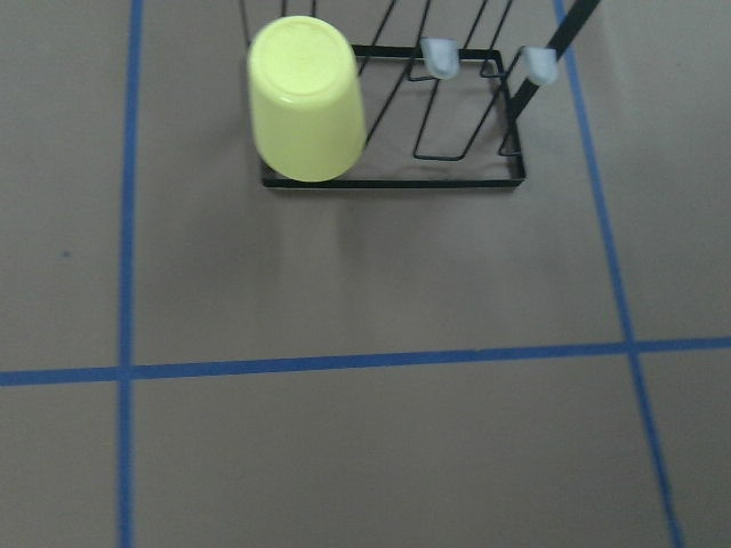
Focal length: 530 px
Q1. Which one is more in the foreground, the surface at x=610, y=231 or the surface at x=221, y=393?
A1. the surface at x=221, y=393

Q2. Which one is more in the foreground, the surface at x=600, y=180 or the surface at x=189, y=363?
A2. the surface at x=189, y=363

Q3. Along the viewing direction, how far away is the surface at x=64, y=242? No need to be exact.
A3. 404 mm

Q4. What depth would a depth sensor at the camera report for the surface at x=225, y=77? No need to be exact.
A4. 456 mm

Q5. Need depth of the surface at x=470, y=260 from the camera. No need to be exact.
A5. 447 mm

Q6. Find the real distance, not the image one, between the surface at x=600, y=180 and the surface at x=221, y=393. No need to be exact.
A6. 377 mm

